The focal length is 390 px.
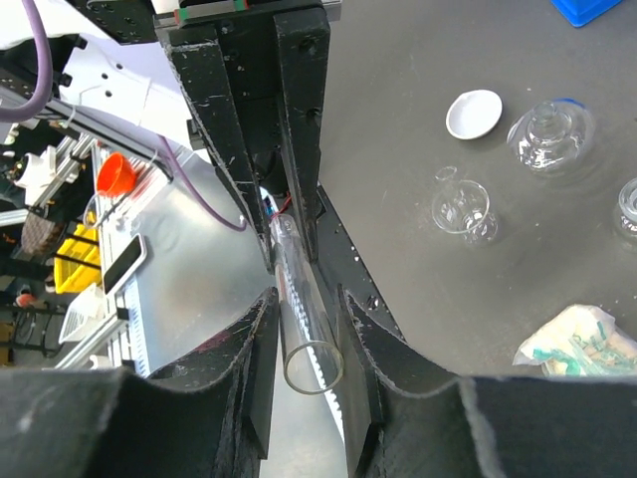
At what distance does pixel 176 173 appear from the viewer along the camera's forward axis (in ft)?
2.860

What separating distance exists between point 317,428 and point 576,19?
0.573m

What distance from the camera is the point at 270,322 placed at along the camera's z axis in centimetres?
10.5

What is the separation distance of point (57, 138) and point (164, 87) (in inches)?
43.29

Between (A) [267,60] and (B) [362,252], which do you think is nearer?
(A) [267,60]

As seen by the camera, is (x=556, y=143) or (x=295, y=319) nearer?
(x=295, y=319)

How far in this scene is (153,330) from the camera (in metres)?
0.759

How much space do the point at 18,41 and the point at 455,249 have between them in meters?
0.483

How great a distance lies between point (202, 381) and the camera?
0.218ft

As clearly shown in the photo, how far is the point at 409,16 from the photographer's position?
0.599 meters

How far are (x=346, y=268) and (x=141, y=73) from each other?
35.0cm

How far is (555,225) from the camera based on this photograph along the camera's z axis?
40.3 centimetres

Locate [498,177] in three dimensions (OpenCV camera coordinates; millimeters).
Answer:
(209, -75, 452)

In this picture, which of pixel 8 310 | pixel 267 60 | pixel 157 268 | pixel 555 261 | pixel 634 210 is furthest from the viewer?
pixel 8 310

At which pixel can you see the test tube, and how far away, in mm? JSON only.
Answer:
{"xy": [297, 264], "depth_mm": 171}

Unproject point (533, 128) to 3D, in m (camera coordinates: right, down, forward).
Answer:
(0.209, -0.110, 0.374)

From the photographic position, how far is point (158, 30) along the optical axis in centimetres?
15.6

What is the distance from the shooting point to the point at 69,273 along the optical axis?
2.401 meters
